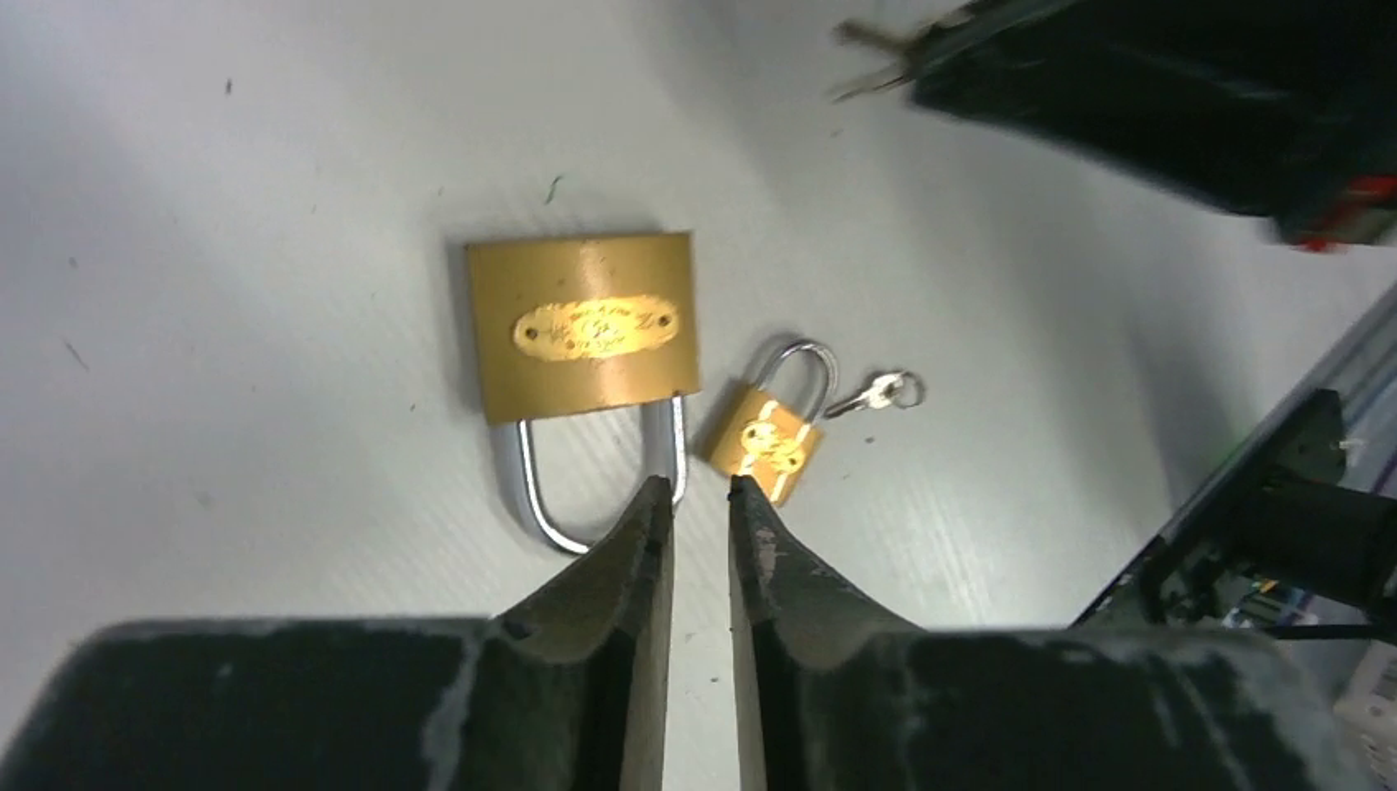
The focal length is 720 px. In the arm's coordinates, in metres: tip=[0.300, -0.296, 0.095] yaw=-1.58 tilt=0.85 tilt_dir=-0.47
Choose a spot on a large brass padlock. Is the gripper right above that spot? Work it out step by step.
Large brass padlock: at (579, 300)
Going straight down, the gripper lands at: (580, 423)
Error right in the image: about -0.004 m
Error up in the image: about 0.038 m
Image right, in the arm's axes = (cos(yaw), sin(yaw)) = (cos(-1.58), sin(-1.58)) = (-0.009, -1.000)
Image up, in the arm's axes = (-sin(yaw), cos(yaw)) = (1.000, -0.009)
Move = error right * image right + error up * image up = -0.004 * (-0.009, -1.000) + 0.038 * (1.000, -0.009) = (0.038, 0.004) m
New position = tip + move = (0.300, -0.296) + (0.038, 0.004) = (0.338, -0.292) m
Length of the move = sqrt(0.038^2 + 0.004^2) = 0.038 m
Lined up (within 0.02 m)? 0.038 >= 0.02, so no
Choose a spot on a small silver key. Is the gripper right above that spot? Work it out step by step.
Small silver key: at (895, 388)
Going straight down, the gripper lands at: (580, 423)
Error right in the image: about 0.128 m
Error up in the image: about 0.002 m
Image right, in the arm's axes = (cos(yaw), sin(yaw)) = (cos(-1.58), sin(-1.58)) = (-0.009, -1.000)
Image up, in the arm's axes = (-sin(yaw), cos(yaw)) = (1.000, -0.009)
Move = error right * image right + error up * image up = 0.128 * (-0.009, -1.000) + 0.002 * (1.000, -0.009) = (0.001, -0.128) m
New position = tip + move = (0.300, -0.296) + (0.001, -0.128) = (0.301, -0.424) m
Length of the move = sqrt(0.001^2 + (-0.128)^2) = 0.128 m
Lined up (within 0.02 m)? 0.128 >= 0.02, so no
